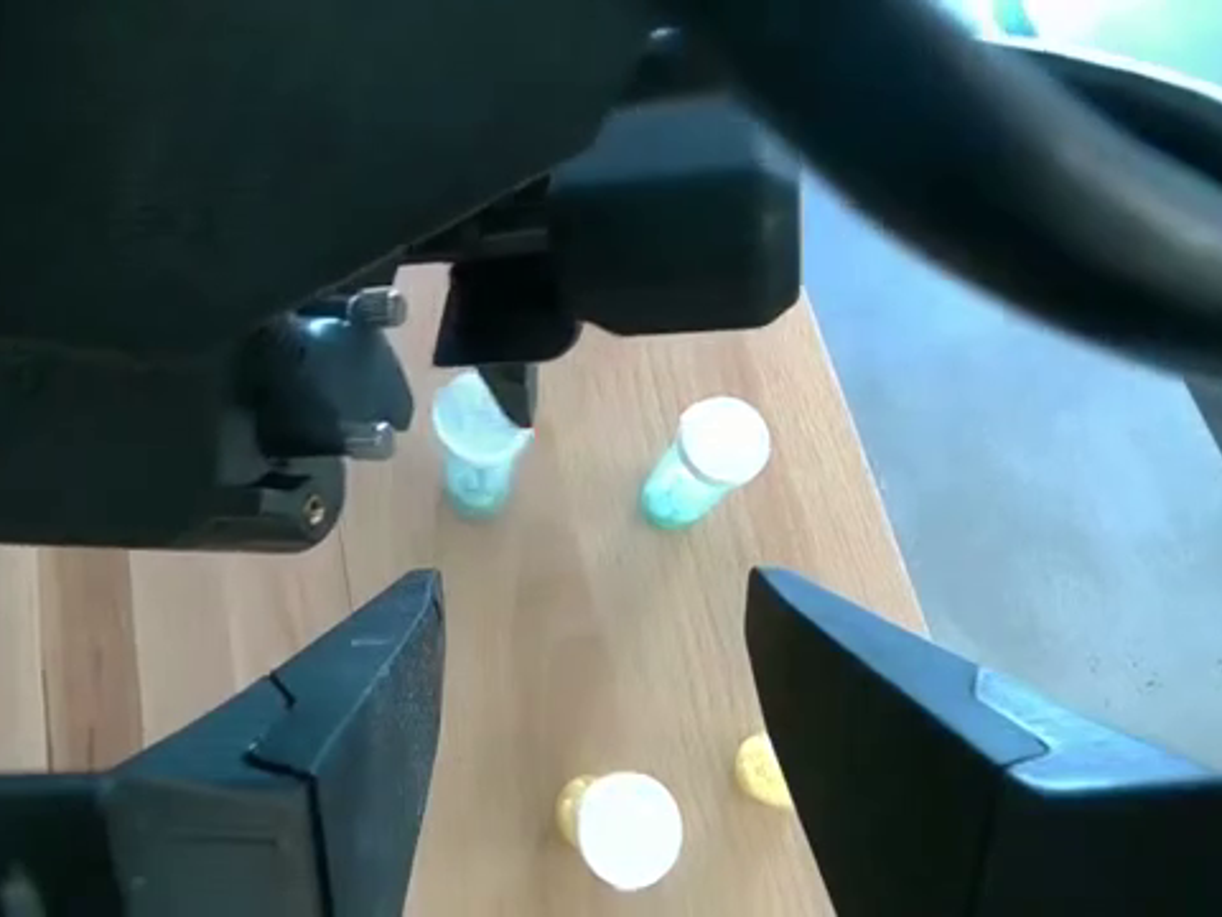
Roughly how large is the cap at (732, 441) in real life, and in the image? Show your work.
True size ≈ 2.7 cm
Edge pixels: (678, 441), (770, 441)
Apparent size = 770 − 678 = 92 px
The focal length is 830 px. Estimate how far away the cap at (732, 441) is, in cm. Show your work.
Distance = focal length × true size ÷ apparent size = 830 × 2.7 ÷ 92 = 24.4 cm
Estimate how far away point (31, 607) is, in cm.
40.2
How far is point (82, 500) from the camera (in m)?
0.122
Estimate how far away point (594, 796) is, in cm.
20.5
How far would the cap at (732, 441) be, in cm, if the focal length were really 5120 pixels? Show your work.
Distance = focal length × true size ÷ apparent size = 5120 × 2.7 ÷ 92 = 150.3 cm
